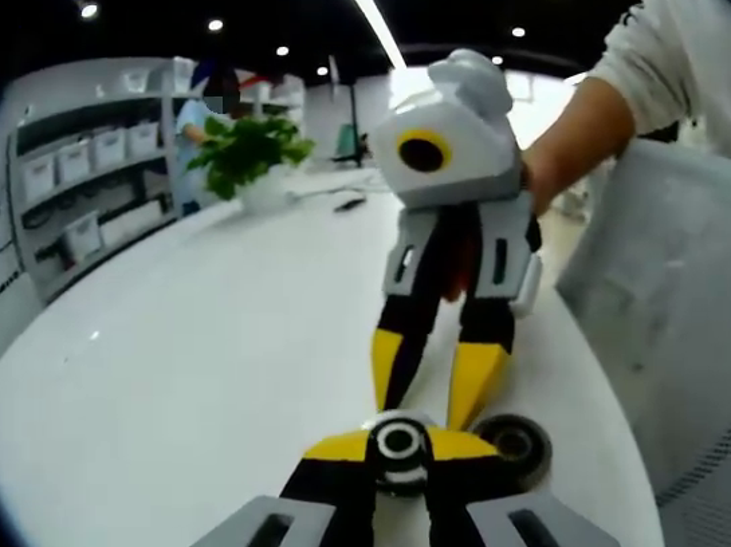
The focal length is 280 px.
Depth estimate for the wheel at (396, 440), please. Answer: 11.5cm.
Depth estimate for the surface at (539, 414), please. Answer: 12.8cm.
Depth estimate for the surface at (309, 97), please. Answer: 433.5cm.
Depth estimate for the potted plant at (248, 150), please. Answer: 65.4cm.
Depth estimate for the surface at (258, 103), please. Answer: 287.4cm.
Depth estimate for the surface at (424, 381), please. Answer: 17.0cm.
